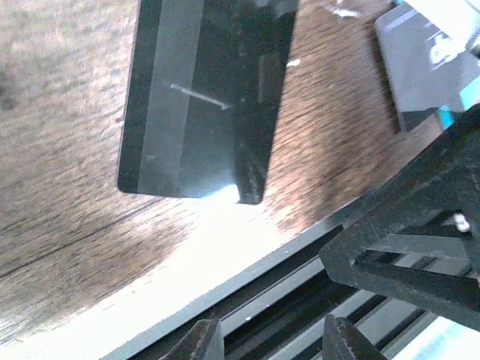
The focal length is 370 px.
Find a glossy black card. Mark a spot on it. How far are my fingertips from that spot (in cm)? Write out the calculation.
Where the fingertips would meet: at (274, 340), depth ~ 9.5 cm
Glossy black card: at (214, 35), depth ~ 12.1 cm
Ahead = object depth - fingertip depth = 12.1 - 9.5 = 2.6 cm
Right of the fingertips ~ -1.9 cm
Down from the fingertips ~ -9.0 cm
Distance = sqrt(ahead**2 + right**2 + down**2) = sqrt(2.6**2 + (-1.9)**2 + (-9.0)**2) = 9.6 cm
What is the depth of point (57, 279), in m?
0.112
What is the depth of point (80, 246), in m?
0.114
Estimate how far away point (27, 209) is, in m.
0.104
